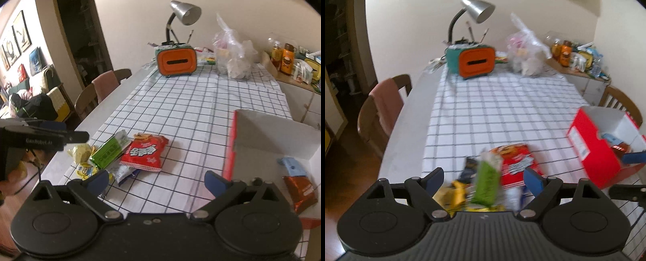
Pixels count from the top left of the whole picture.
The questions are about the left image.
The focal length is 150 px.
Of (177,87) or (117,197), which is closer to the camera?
(117,197)

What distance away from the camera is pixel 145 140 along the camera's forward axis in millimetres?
378

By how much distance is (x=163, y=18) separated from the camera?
32.28 inches

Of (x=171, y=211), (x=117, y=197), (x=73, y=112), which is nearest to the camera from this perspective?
(x=171, y=211)

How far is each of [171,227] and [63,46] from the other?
2.410 meters

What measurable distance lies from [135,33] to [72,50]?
2546 millimetres

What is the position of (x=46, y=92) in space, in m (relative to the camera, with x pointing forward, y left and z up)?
(1.536, 1.491, 0.598)

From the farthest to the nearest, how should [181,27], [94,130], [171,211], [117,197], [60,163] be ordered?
[181,27] → [94,130] → [60,163] → [117,197] → [171,211]

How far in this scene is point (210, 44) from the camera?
87.6 centimetres

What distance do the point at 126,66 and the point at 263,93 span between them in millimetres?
1132

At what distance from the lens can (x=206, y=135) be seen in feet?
1.317

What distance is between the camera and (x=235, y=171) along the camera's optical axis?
0.305 meters

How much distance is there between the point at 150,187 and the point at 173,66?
0.560 m

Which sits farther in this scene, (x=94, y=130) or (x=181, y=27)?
(x=181, y=27)

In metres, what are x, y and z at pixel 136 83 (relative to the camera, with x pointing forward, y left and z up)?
(0.713, 0.106, 0.267)

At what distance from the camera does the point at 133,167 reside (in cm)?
34.4

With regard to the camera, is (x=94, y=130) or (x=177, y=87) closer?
(x=94, y=130)

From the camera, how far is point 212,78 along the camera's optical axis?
627 millimetres

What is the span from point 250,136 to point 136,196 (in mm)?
306

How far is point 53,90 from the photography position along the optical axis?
59.86 inches

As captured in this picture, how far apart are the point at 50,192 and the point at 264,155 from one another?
0.420 meters

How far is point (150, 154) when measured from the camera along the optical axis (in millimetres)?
347

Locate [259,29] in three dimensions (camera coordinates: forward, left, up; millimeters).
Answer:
(609, -665, 702)
